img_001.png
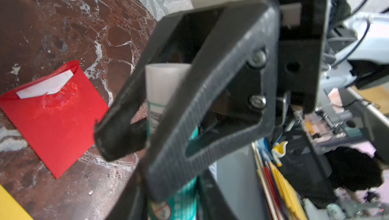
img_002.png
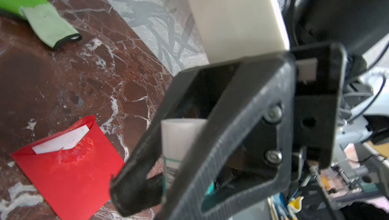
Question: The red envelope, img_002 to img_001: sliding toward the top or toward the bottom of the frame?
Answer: toward the top

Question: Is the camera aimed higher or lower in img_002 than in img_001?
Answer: higher

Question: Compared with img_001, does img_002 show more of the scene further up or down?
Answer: up

